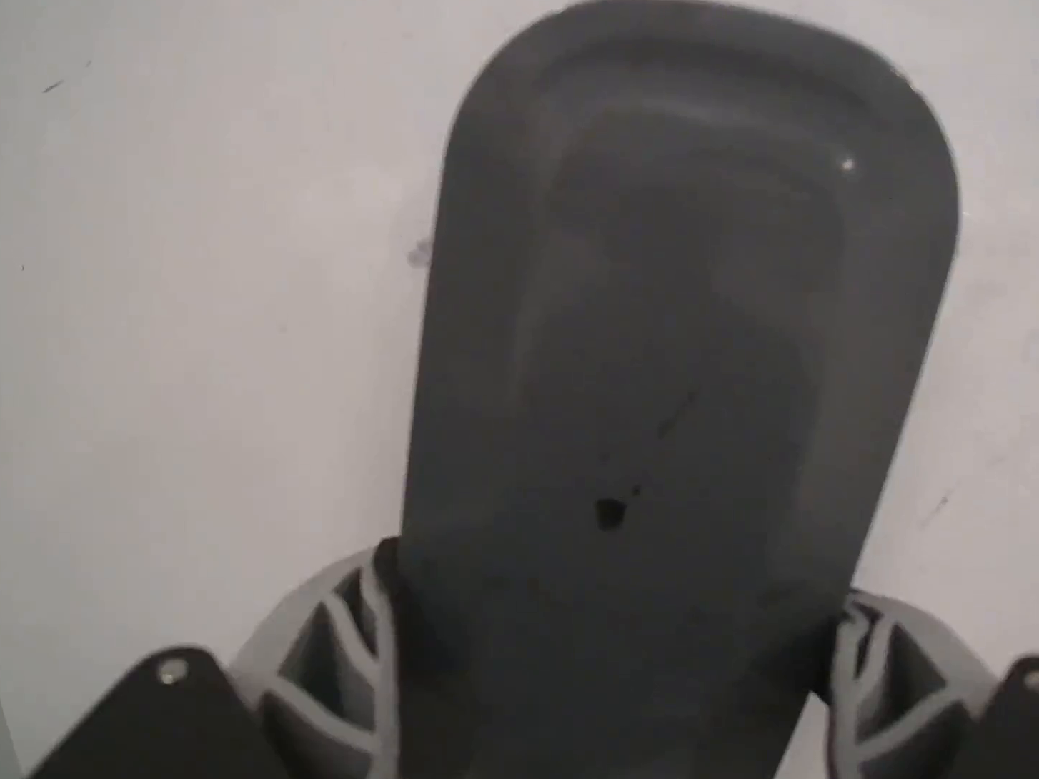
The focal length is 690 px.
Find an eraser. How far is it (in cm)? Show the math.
Pixel: (679, 395)
Opposite edges: (414, 397), (889, 469)
Span in pixels = √((889 − 414)² + (469 − 397)²) = 480 px
Physical span ≈ 6.4 cm
Distance = focal length × physical span / span in pixels = 690 × 6.4 / 480 = 9.2 cm
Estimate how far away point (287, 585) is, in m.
0.13
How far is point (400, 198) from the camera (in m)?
0.10
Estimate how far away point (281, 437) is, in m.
0.12
